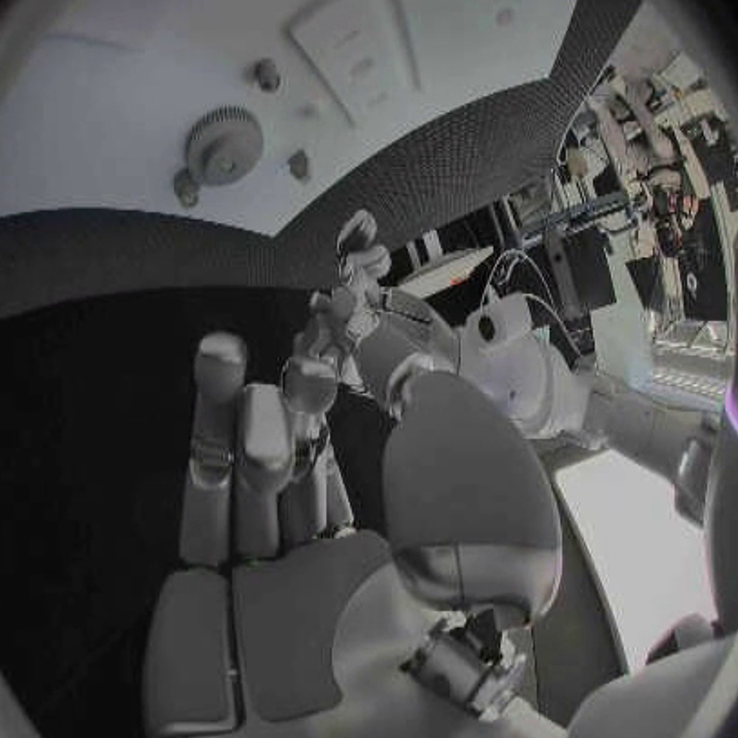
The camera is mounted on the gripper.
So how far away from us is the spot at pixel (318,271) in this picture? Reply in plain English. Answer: 53.3 cm from the camera.
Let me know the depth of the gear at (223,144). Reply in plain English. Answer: 12.5 cm.
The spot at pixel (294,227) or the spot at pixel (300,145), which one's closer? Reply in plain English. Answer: The closer one is the spot at pixel (300,145).
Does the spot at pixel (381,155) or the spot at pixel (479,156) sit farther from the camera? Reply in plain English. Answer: The spot at pixel (479,156).
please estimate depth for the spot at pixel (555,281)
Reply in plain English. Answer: It's about 95.6 cm away.
